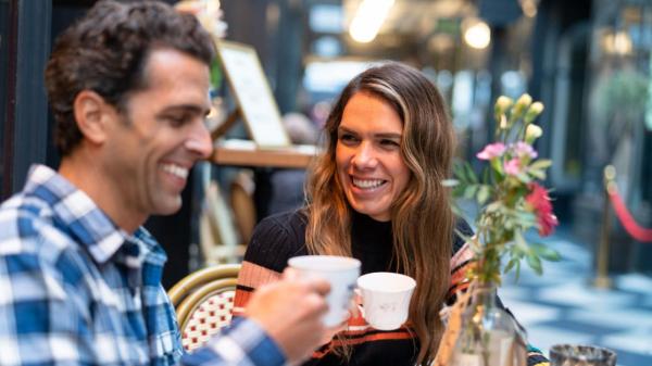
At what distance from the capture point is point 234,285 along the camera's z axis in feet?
7.47

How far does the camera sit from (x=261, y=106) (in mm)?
3869

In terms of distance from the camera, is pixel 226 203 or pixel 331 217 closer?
pixel 331 217

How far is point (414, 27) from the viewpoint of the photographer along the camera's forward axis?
2591cm

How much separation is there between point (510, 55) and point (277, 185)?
14955mm

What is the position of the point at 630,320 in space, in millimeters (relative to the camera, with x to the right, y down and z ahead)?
(2471, 1119, 6688)

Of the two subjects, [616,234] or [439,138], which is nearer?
[439,138]

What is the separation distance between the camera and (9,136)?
208cm

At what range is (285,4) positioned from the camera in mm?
12023

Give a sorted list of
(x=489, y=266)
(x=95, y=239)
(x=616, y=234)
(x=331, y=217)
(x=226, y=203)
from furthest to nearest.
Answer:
(x=616, y=234) → (x=226, y=203) → (x=331, y=217) → (x=489, y=266) → (x=95, y=239)

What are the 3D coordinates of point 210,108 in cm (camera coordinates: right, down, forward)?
(-16, -11, 117)

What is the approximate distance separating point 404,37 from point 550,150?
14341mm

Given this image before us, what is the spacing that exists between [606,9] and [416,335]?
10.5 m

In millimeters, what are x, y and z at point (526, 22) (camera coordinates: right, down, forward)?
(3930, -3153, 16172)

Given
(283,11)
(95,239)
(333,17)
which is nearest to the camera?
(95,239)

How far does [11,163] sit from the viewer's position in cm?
209

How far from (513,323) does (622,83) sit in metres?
8.88

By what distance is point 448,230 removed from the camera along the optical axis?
2010mm

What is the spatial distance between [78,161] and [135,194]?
85 mm

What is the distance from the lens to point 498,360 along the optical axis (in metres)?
1.34

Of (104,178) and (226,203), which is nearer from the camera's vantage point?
(104,178)

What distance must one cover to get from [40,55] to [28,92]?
10cm

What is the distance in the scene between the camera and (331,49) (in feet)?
103
